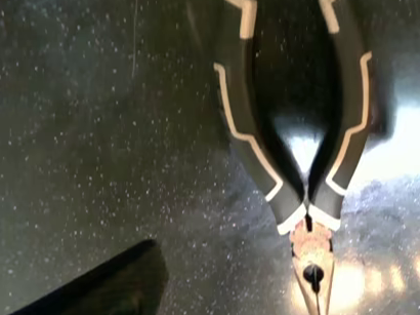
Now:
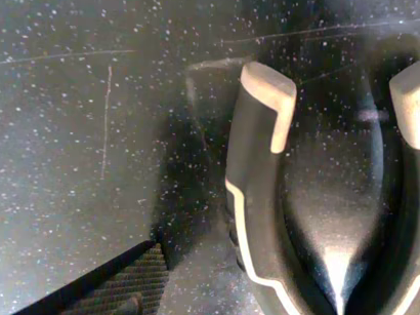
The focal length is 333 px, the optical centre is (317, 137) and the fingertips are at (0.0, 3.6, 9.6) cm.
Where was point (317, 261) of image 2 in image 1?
[287, 149]
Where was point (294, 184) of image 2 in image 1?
[266, 84]
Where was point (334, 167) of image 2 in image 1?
[290, 65]
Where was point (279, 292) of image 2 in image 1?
[253, 145]
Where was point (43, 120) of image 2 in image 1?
[94, 35]
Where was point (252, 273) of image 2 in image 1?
[234, 130]
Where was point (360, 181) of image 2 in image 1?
[308, 75]
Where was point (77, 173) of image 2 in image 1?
[116, 74]
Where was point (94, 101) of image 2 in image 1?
[127, 20]
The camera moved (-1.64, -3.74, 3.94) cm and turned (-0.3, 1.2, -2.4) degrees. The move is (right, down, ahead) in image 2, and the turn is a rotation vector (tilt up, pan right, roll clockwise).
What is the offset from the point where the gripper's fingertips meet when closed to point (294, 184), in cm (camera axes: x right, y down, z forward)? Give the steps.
In image 1: (266, 84)
Lens distortion: small
Without the rotation = (266, 84) rotated by (0.3, -1.2, 2.4) degrees = (261, 80)
Disparity in y = 80 - 184 = -104 px
Pixels from centre = 80 - 137 = -57 px
Depth = (focal length * move down - pixels from centre * move ahead) / disparity = (333 * (-3.74) - (-57) * 3.94) / (-104) = (-1245.42 - (-224.58)) / (-104) = -1020.84 / (-104) = 9.8 cm
Right of the camera = (x - centre x) * depth / focal length = (294 - 317) * 9.8 / 333 = -0.7 cm
Down from the camera = (y - centre y) * depth / focal length = (184 - 137) * 9.8 / 333 = 1.4 cm
From the fingertips = (right, down, depth) - fingertips = (-0.7, 1.4, 9.8) - (0.0, 3.6, 9.6) = (-0.7, -2.2, 0.2) cm
Would closing now pinch that exact spot? no
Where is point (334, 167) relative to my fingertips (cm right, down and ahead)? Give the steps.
In image 1: (290, 65)
Lens distortion: small
Without the rotation = (290, 65) rotated by (0.3, -1.2, 2.4) degrees = (286, 62)
Disparity in y = 62 - 167 = -105 px
Pixels from centre = 62 - 137 = -75 px
Depth = (focal length * move down - pixels from centre * move ahead) / disparity = (333 * (-3.74) - (-75) * 3.94) / (-105) = (-1245.42 - (-295.5)) / (-105) = -949.92 / (-105) = 9.0 cm
Right of the camera = (x - centre x) * depth / focal length = (334 - 317) * 9.0 / 333 = 0.5 cm
Down from the camera = (y - centre y) * depth / focal length = (167 - 137) * 9.0 / 333 = 0.8 cm
From the fingertips = (right, down, depth) - fingertips = (0.5, 0.8, 9.0) - (0.0, 3.6, 9.6) = (0.5, -2.8, -0.6) cm
Would closing now pinch that exact spot? no
